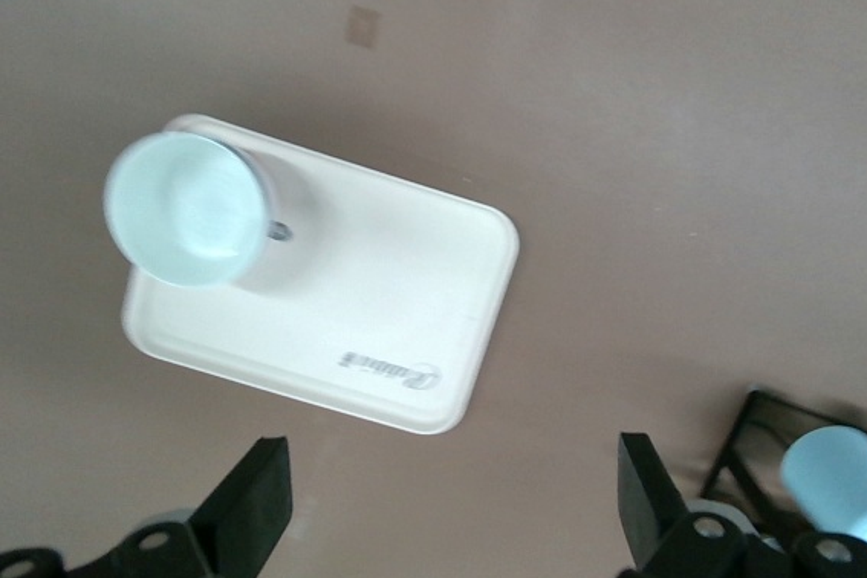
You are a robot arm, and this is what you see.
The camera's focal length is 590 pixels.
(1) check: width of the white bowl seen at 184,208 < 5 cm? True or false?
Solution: False
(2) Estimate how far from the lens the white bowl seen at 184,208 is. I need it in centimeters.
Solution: It's 48.2 cm away.
